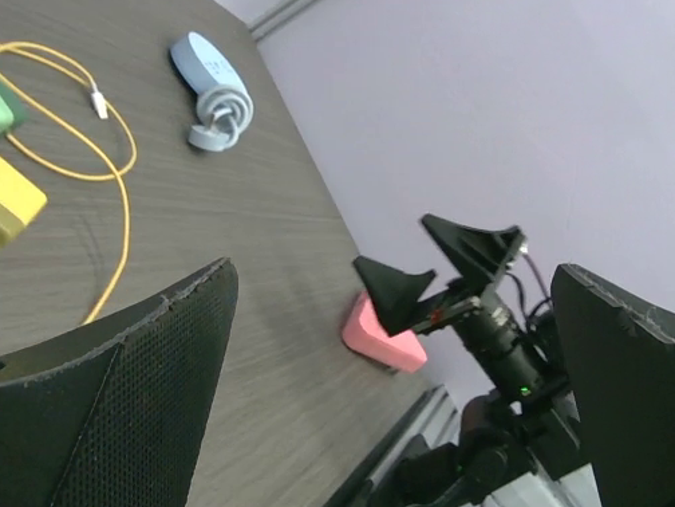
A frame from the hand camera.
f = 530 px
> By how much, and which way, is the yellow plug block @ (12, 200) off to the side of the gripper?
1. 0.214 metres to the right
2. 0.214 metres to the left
2.
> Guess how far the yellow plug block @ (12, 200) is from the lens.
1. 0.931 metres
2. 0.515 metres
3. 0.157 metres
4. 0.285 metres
4.
